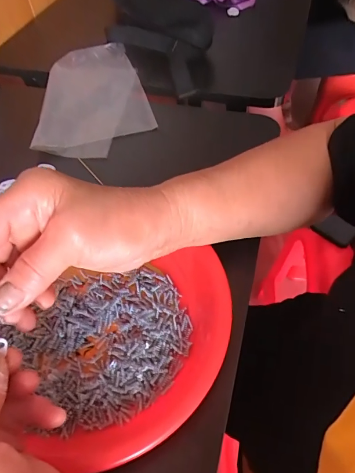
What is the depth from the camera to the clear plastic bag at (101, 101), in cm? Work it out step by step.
Edge pixels: (36, 126), (157, 126)
True span parallel to the image plane ≈ 16.4 cm
Span in the image = 157 - 36 = 121 px
Focal length ≈ 360 px
Depth = focal length × true span / span in the image = 360 × 16.4 / 121 = 48.8 cm
